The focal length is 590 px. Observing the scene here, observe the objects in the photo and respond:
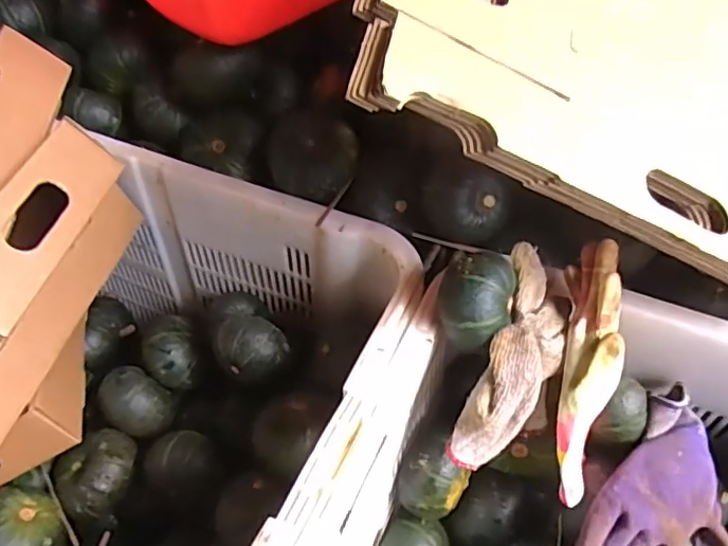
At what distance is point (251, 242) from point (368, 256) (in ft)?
0.503

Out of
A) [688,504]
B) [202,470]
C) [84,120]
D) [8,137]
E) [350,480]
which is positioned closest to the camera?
[350,480]

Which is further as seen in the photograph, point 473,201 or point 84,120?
point 84,120

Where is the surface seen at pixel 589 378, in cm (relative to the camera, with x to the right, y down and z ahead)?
(17.2, 8.0, 45.2)

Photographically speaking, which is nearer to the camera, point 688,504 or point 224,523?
point 688,504

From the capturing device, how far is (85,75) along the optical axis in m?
0.715

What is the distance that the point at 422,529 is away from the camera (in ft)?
1.874

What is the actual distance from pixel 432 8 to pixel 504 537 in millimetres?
454

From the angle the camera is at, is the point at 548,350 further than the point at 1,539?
No

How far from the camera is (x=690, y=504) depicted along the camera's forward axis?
49.2 centimetres

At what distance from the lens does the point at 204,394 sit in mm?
688

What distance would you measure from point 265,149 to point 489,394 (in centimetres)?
34.2

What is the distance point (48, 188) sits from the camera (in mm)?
518

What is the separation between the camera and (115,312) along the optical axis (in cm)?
80.7

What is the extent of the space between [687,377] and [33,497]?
643 mm

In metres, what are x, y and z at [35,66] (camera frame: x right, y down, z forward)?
(-0.326, -0.205, 0.590)

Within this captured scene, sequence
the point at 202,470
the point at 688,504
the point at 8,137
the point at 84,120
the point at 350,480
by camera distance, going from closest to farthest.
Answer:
the point at 350,480 < the point at 688,504 < the point at 8,137 < the point at 202,470 < the point at 84,120

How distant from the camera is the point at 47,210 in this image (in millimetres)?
516

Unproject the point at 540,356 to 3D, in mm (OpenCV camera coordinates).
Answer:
(137, 65, 461)

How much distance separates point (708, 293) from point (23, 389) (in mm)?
644

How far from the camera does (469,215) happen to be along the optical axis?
555mm

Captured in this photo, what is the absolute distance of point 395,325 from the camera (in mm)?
503

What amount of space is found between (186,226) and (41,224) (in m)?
0.198
